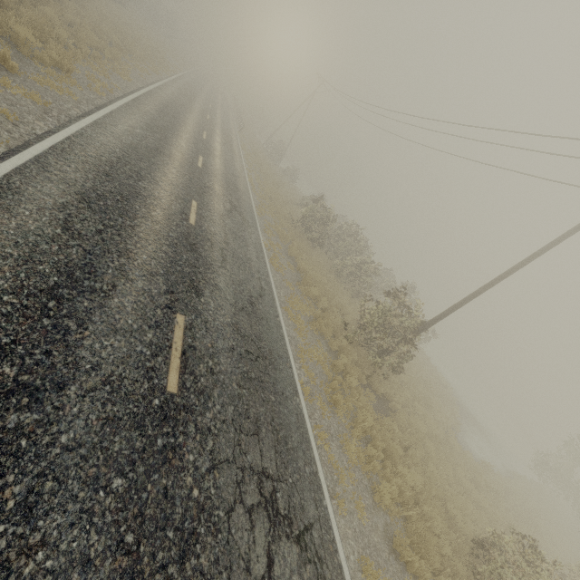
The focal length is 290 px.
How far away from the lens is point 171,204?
8.85 meters

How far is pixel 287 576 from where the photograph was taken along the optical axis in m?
4.09

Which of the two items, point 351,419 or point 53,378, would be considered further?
point 351,419

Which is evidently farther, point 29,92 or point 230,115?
point 230,115

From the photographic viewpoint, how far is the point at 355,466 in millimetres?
7523

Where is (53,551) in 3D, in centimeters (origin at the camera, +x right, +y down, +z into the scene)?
(-215, 237, 263)

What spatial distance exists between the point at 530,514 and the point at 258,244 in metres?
21.7

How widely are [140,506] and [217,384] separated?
223 cm

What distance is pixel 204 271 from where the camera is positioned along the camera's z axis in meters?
7.71

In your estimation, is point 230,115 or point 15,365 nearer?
point 15,365

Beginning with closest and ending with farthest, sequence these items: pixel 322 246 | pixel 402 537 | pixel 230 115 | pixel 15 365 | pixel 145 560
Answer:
pixel 145 560, pixel 15 365, pixel 402 537, pixel 322 246, pixel 230 115

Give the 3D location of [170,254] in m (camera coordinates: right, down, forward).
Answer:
(-2.91, -0.87, 7.07)

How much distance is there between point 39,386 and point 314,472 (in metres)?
5.05

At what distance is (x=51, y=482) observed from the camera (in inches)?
115

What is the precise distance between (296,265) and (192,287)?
9342mm

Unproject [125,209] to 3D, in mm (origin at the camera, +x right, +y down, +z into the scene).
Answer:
(-3935, -1919, 6938)

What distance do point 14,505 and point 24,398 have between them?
1.04 m

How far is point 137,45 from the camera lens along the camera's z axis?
2228 cm

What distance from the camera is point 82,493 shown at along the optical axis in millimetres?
3037

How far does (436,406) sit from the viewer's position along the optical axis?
56.2 ft

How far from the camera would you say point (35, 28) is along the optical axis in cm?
974

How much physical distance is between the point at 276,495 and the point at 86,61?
1736 centimetres

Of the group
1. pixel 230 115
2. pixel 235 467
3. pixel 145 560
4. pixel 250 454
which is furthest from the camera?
pixel 230 115
